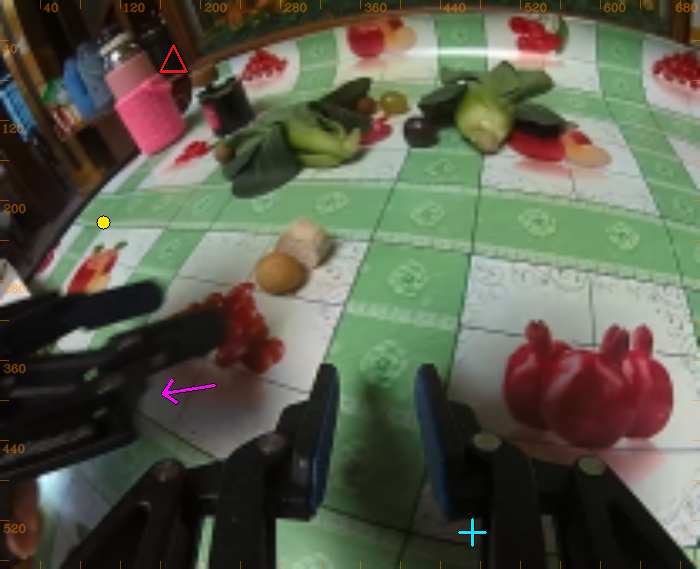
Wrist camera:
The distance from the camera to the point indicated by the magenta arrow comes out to 17.4cm.
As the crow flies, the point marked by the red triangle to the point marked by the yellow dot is 118.6cm.
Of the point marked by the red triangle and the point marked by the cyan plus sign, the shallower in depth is the point marked by the cyan plus sign.
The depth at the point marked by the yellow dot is 34.4cm.
